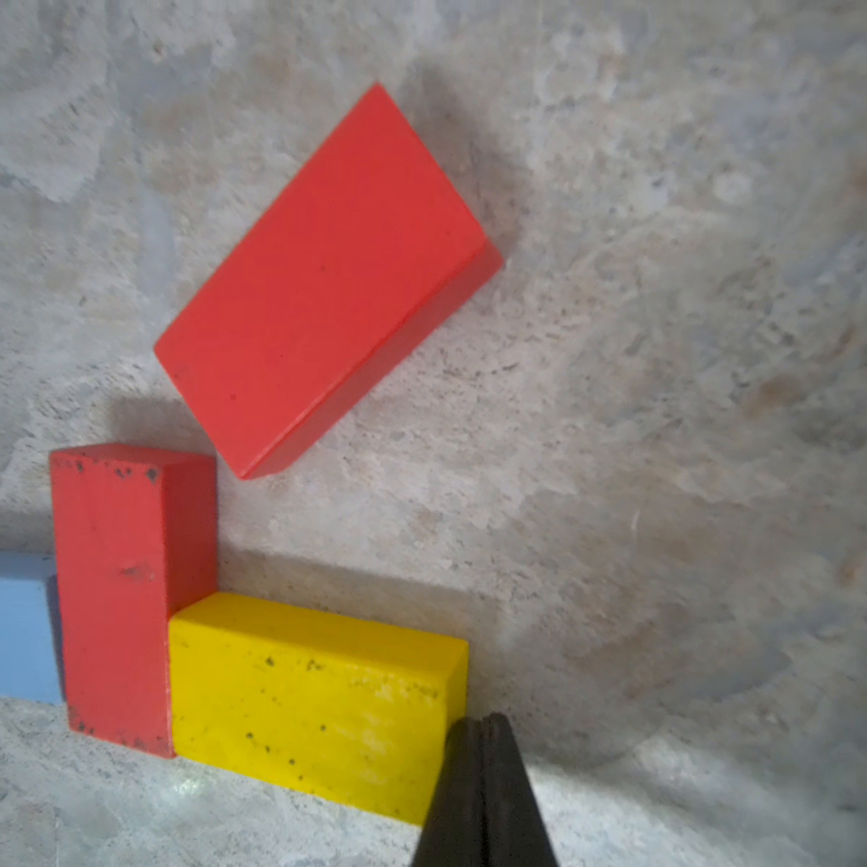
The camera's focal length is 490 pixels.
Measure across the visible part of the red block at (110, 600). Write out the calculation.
Actual size ~ 3.2 cm
Endpoints: (59, 601), (200, 599)
Size in the image = sqrt((200 - 59)**2 + (601 - 599)**2) = 141 px
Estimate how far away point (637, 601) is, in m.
0.09
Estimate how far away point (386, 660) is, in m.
0.09
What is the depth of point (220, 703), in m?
0.10
